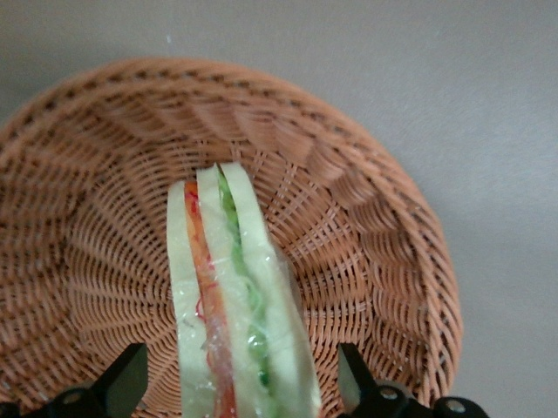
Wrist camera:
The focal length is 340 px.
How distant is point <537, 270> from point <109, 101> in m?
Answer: ~0.267 m
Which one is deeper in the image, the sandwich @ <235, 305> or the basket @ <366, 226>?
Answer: The basket
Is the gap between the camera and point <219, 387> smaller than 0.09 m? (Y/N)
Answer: N
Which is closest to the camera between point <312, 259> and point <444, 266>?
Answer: Point <444, 266>
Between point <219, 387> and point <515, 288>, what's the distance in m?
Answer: ~0.194 m
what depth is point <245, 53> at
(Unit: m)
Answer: ~0.198 m
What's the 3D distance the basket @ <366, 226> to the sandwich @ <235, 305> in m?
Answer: ~0.091 m
